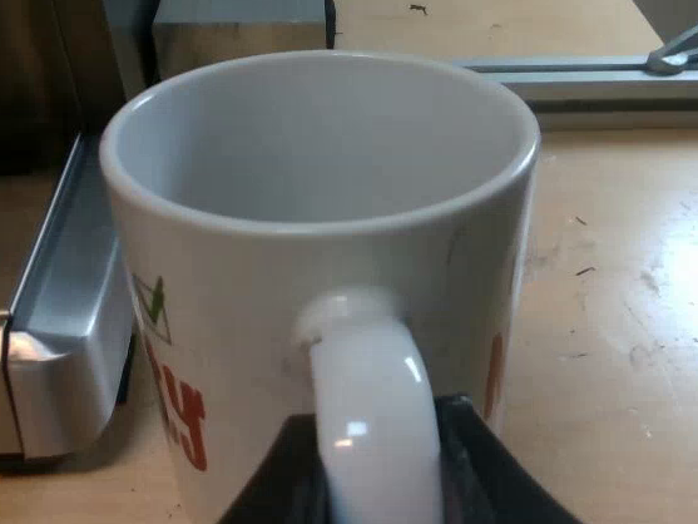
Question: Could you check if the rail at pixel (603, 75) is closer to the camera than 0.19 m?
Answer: No.

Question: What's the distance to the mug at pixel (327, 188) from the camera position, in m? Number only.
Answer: 0.179

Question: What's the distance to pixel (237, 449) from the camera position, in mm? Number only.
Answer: 143

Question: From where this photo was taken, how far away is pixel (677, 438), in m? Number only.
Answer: 0.269

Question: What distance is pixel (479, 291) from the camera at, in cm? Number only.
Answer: 13.8

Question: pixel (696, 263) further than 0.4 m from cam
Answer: No.

